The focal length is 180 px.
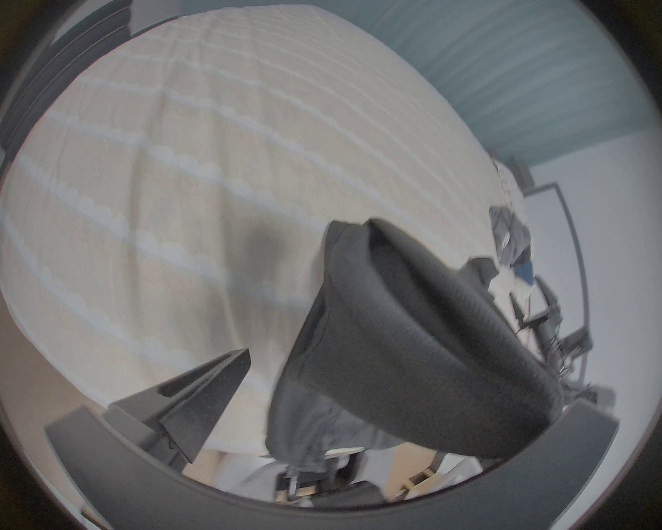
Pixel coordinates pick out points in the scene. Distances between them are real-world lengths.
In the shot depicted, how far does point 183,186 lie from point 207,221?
0.130ft

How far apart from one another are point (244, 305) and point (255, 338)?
1.09 inches

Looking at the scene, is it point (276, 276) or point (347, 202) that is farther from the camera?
point (347, 202)

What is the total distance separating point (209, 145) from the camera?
127mm

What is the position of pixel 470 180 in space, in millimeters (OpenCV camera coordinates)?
(443, -266, 443)

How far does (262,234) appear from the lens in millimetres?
143

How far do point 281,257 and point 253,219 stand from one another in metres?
0.040

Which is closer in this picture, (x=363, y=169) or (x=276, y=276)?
(x=276, y=276)

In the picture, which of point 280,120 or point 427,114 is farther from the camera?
point 427,114

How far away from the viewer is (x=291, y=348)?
0.140 meters

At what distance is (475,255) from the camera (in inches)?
13.79

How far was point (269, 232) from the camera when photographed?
146 millimetres

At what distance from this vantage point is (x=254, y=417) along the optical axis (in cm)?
11.6

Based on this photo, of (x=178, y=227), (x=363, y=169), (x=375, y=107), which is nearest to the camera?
(x=178, y=227)

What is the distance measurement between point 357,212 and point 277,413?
213 millimetres

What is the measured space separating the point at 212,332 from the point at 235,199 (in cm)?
10.9

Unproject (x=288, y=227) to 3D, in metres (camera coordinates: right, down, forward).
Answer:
(-0.037, -0.033, 0.155)

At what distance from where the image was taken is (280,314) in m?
0.141

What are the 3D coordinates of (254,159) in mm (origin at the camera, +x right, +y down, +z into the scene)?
(-72, -100, 147)

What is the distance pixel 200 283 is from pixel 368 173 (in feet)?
0.725

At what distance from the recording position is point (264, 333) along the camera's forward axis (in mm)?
132

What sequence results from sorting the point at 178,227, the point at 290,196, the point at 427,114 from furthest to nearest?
the point at 427,114, the point at 290,196, the point at 178,227

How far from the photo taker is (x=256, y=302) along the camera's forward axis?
0.438ft
